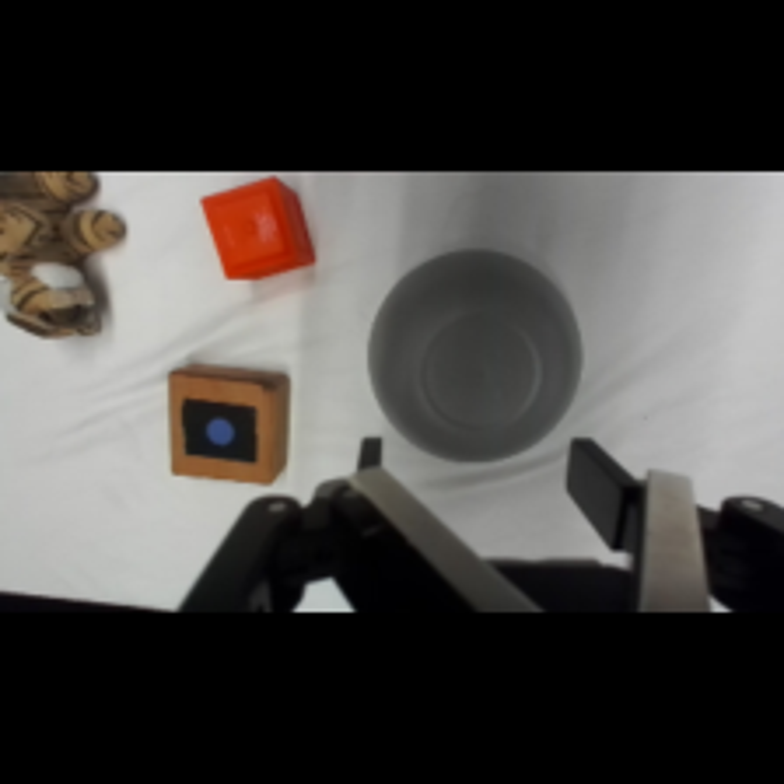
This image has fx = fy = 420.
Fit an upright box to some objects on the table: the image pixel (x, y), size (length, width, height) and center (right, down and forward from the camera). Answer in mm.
gray bowl: [474, 355]; [149, 148, 67]; [60, -29, 324] mm
red cube: [257, 229]; [61, 60, 52]; [-94, -117, 321] mm
wooden block: [225, 425]; [94, 92, 36]; [-135, 26, 364] mm

